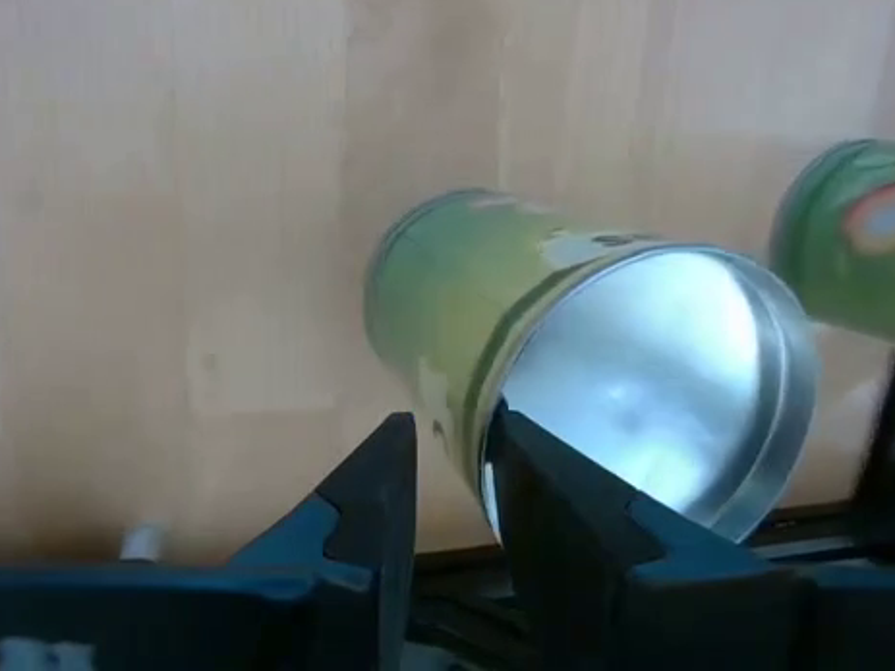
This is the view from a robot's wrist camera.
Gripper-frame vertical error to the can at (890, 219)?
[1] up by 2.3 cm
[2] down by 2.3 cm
1
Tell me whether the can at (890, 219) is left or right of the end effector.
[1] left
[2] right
2
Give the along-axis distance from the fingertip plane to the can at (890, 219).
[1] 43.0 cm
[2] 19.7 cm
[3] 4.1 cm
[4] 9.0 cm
4
